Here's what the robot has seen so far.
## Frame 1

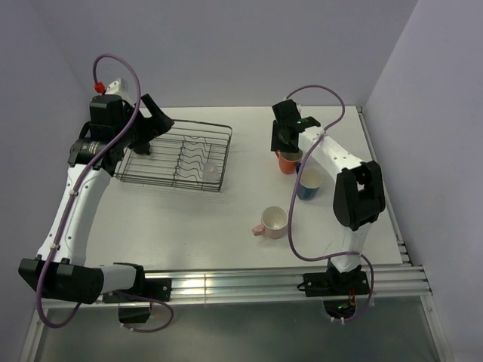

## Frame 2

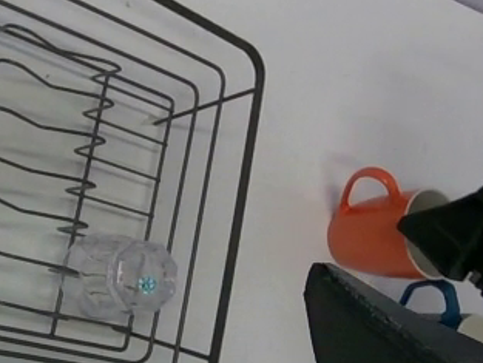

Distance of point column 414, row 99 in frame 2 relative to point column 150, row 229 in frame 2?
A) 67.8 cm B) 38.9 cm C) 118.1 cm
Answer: B)
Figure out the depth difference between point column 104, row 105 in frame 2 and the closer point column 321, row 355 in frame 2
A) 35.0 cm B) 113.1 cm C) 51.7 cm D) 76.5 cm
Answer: A)
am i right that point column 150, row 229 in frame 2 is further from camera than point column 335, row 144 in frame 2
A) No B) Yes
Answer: A)
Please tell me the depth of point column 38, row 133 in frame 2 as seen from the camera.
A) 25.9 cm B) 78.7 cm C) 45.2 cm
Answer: C)
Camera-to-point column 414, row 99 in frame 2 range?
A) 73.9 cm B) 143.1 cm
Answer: A)
